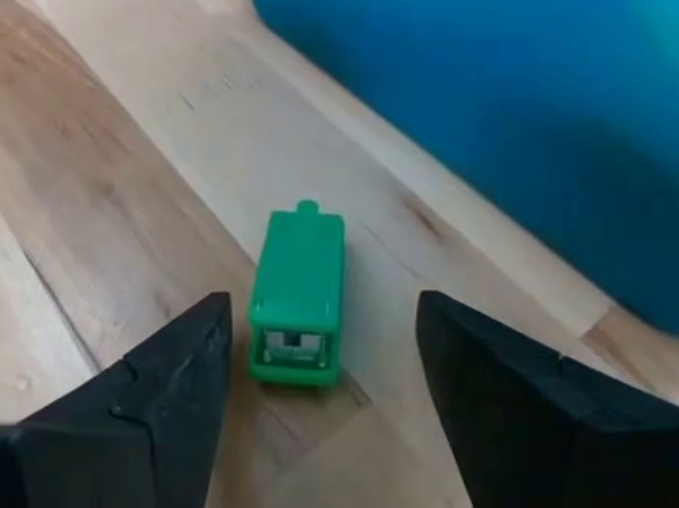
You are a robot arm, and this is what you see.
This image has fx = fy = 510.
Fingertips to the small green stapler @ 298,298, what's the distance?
Measured at the fingertips, my distance to the small green stapler @ 298,298 is 1.1 cm.
